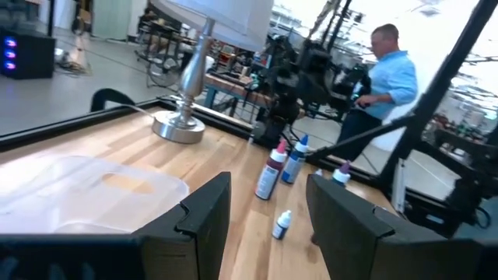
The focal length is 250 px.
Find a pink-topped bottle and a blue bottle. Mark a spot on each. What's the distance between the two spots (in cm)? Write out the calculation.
Pink-topped bottle: pixel (270, 173), depth ~ 47.3 cm
Blue bottle: pixel (296, 159), depth ~ 57.2 cm
Gap across the image ~ 7.1 cm
Depth gap = 57.2 - 47.3 = 9.9 cm
Distance = sqrt(gap across the image**2 + depth gap**2) = sqrt(7.1**2 + 9.9**2) = 12.2 cm
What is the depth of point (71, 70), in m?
3.66
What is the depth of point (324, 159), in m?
0.81
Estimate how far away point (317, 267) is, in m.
0.36
